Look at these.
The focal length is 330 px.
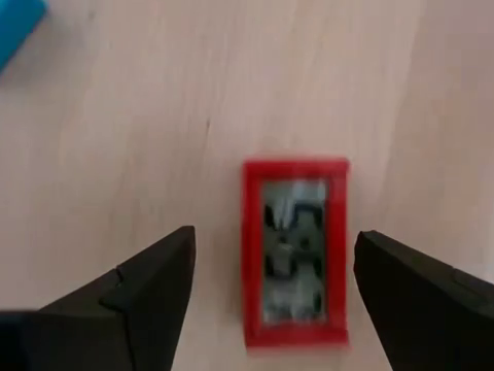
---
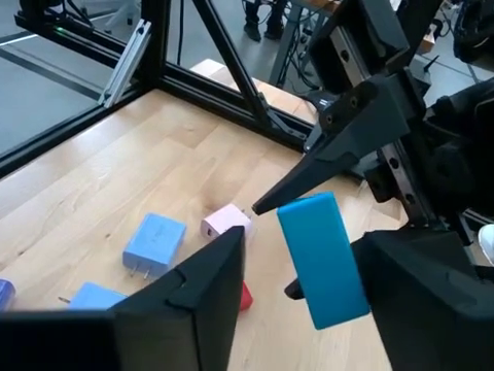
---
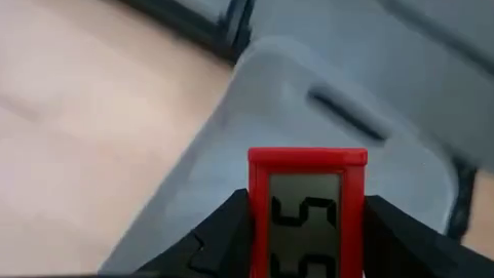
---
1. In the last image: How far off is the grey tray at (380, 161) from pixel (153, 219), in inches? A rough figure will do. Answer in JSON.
{"answer_in": 6}
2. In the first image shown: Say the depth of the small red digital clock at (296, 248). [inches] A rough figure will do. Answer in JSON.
{"answer_in": 4}
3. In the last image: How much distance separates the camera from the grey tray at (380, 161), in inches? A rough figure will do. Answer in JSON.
{"answer_in": 8}
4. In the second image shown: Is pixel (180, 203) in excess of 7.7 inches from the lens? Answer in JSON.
{"answer": true}
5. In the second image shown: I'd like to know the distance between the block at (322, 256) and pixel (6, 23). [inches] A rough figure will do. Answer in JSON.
{"answer_in": 118}
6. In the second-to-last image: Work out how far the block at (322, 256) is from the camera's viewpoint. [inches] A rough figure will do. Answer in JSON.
{"answer_in": 4}
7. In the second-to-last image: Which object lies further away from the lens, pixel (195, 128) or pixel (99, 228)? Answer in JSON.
{"answer": "pixel (195, 128)"}
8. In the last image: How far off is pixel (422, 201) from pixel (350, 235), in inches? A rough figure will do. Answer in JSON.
{"answer_in": 5}
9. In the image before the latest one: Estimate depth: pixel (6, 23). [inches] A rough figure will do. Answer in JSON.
{"answer_in": 93}
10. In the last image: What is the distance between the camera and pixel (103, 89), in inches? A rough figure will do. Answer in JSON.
{"answer_in": 9}
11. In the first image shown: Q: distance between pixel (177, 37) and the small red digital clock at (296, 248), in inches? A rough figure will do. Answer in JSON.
{"answer_in": 3}
